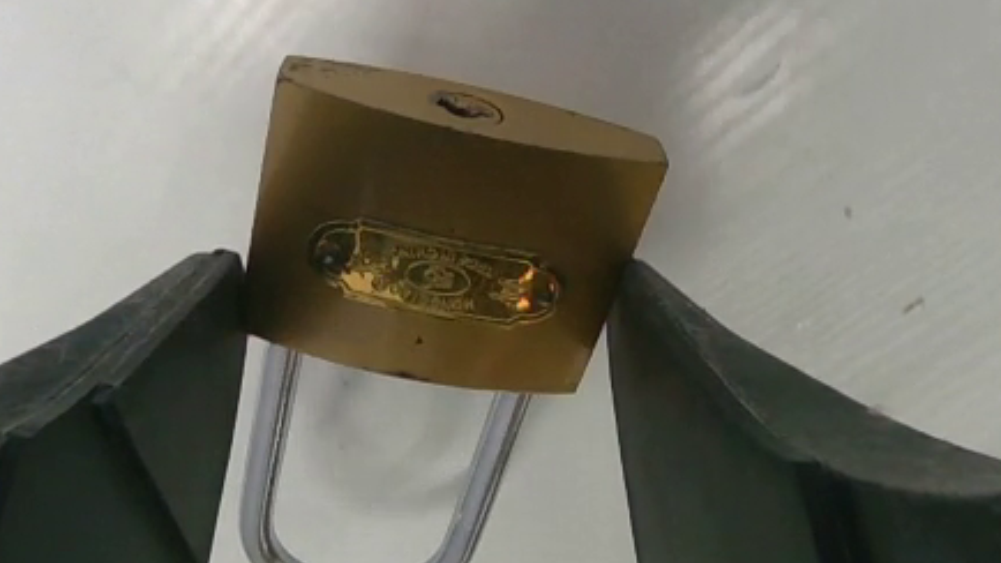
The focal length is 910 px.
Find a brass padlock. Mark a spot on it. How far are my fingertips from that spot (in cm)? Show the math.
Where the fingertips would meet: at (427, 271), depth ~ 15.0 cm
Brass padlock: at (448, 231), depth ~ 12.9 cm
Ahead = object depth - fingertip depth = 12.9 - 15.0 = -2.1 cm
Right of the fingertips ~ 0.4 cm
Down from the fingertips ~ -0.8 cm
Total distance = sqrt(ahead**2 + right**2 + down**2) = sqrt((-2.1)**2 + 0.4**2 + (-0.8)**2) = 2.3 cm
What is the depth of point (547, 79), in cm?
16.9
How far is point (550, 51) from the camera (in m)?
0.167
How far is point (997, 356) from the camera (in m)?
0.180
